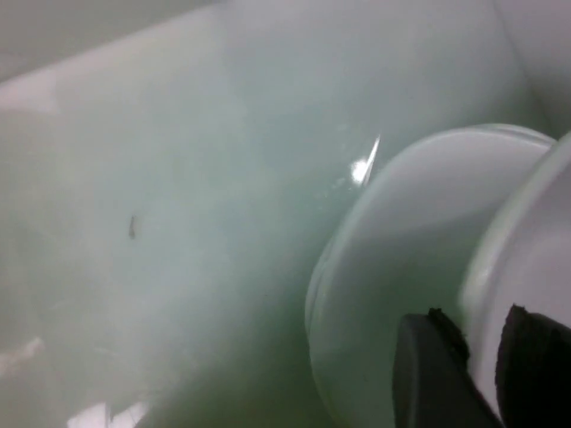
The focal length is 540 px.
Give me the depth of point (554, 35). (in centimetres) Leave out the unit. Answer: 25.3
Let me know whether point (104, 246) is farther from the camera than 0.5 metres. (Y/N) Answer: N
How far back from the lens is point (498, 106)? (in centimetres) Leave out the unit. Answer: 27.7
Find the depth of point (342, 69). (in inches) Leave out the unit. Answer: 11.4
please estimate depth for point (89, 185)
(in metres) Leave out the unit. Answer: 0.292
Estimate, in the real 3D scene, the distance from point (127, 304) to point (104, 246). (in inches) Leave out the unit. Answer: 1.3
